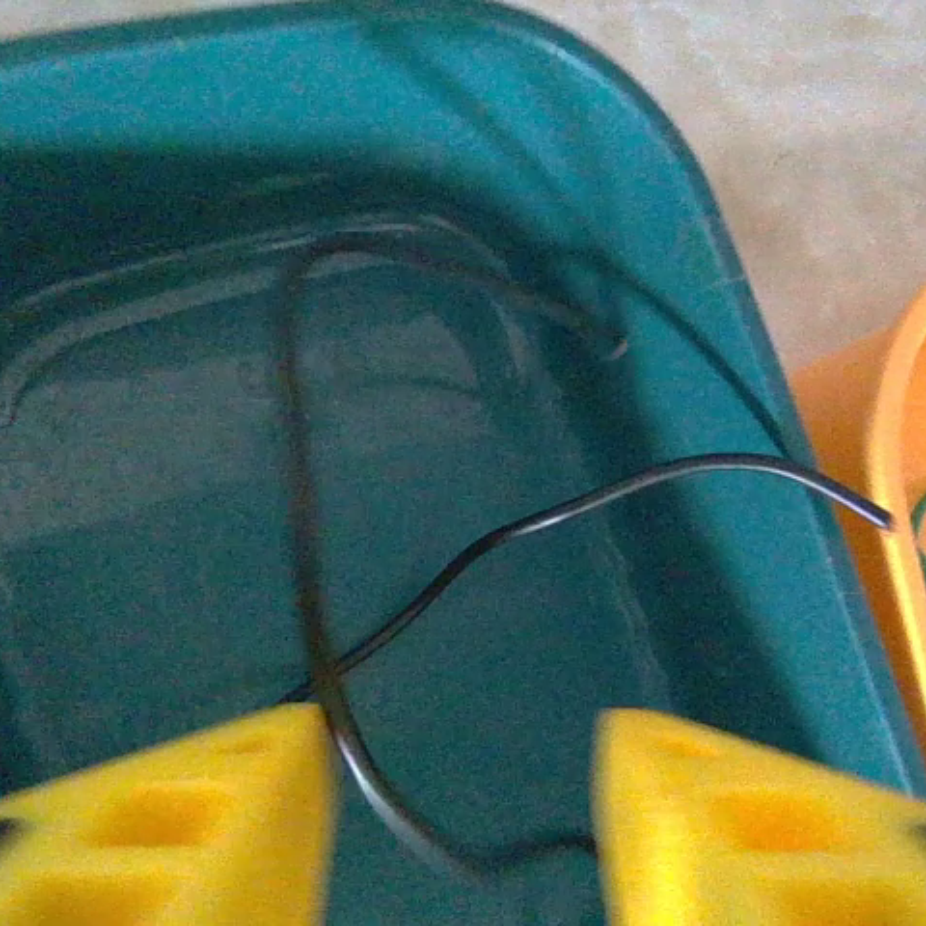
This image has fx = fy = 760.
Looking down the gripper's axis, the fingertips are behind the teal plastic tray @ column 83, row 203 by 0.081m.
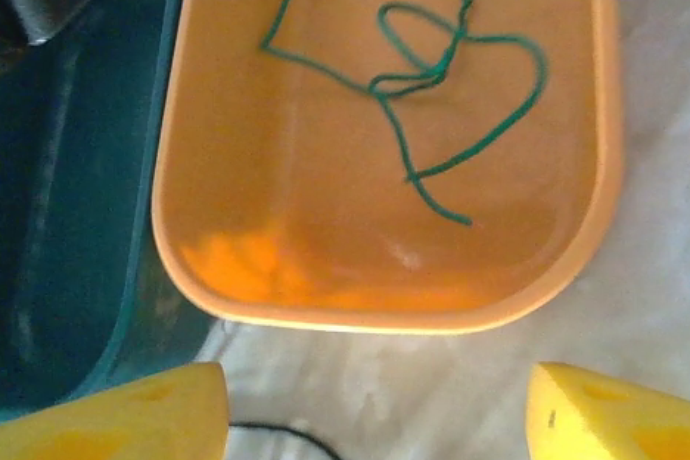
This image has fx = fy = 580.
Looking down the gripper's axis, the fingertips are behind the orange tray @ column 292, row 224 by 0.157m.
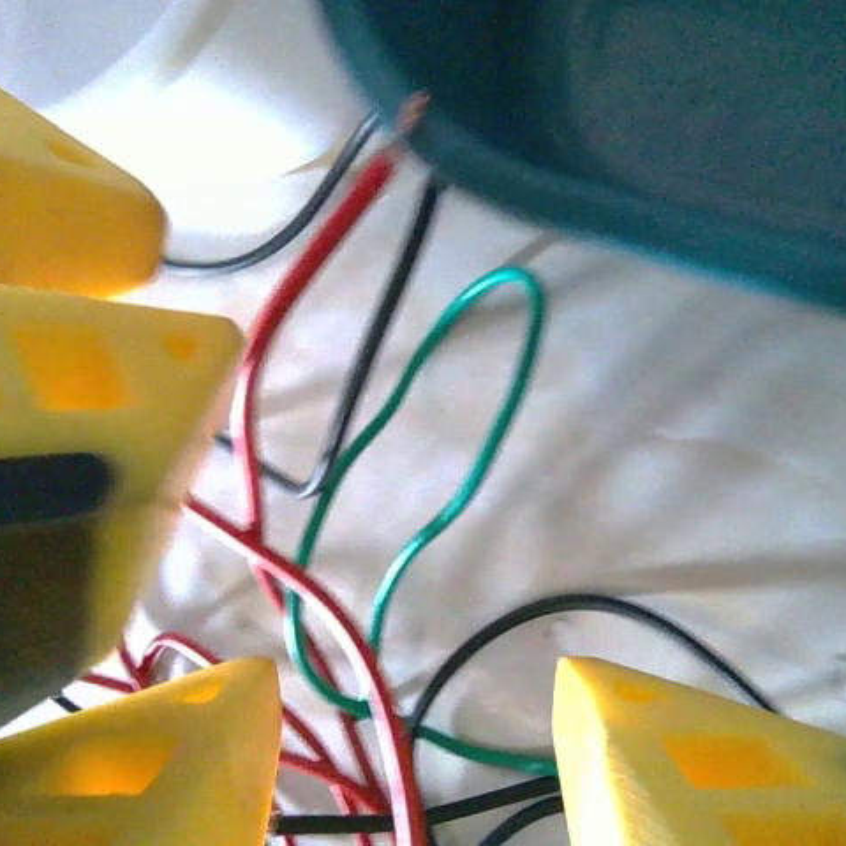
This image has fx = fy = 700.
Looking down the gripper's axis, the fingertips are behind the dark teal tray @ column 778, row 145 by 0.060m.
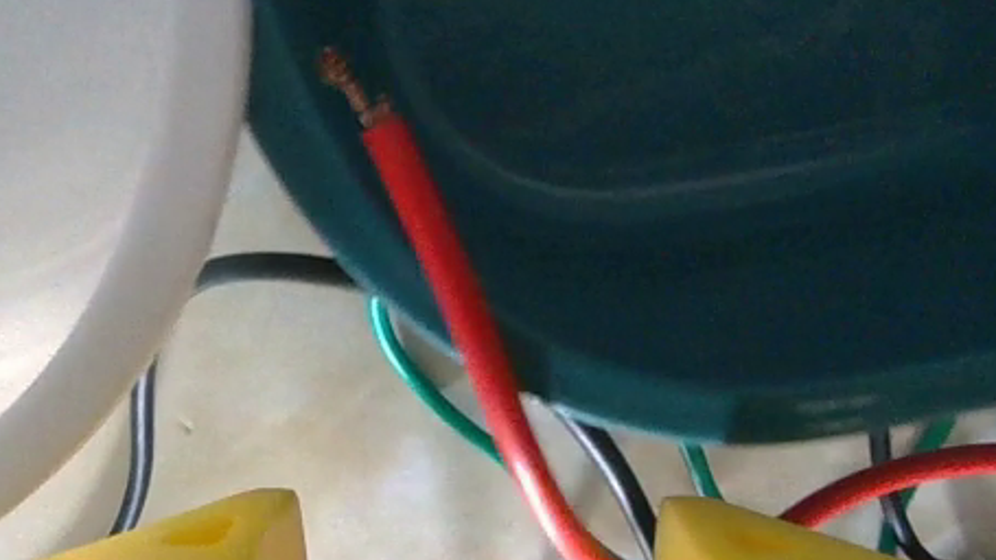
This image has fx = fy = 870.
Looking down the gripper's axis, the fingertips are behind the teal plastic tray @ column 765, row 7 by 0.069m.
